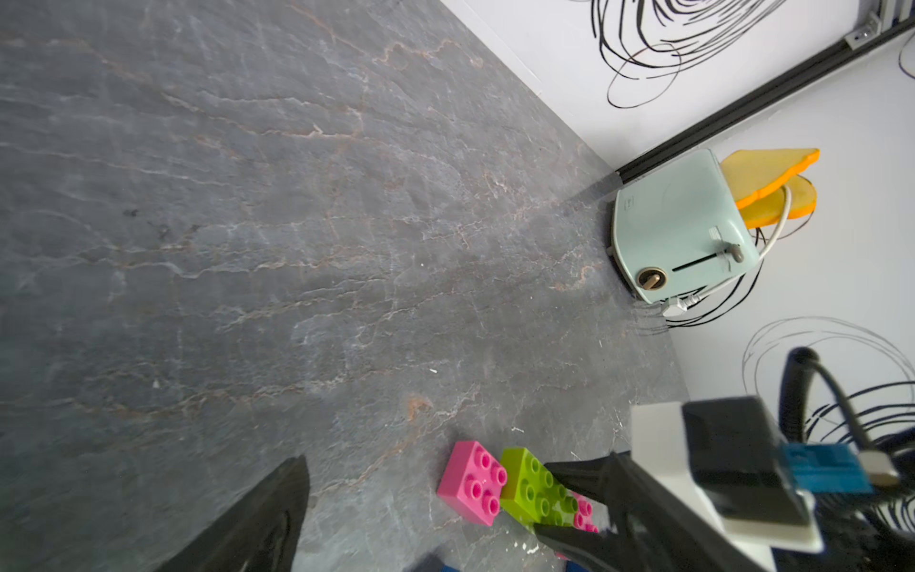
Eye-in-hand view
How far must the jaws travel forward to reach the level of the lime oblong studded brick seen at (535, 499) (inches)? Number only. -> 2.4
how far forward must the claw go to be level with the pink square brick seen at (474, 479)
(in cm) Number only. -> 5.8
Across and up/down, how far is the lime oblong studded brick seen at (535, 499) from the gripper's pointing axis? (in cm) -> right 5.1 / down 11.3
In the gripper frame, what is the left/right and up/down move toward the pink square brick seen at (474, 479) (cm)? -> right 1.2 / down 8.9
